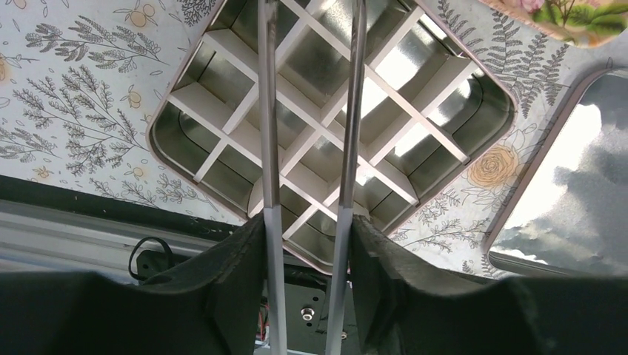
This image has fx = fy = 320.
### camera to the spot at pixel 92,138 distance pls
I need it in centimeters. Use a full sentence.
The estimated depth of the spot at pixel 92,138 from the camera is 28.1cm.

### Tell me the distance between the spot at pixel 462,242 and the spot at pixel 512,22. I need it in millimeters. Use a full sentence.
The straight-line distance between the spot at pixel 462,242 and the spot at pixel 512,22 is 188mm.

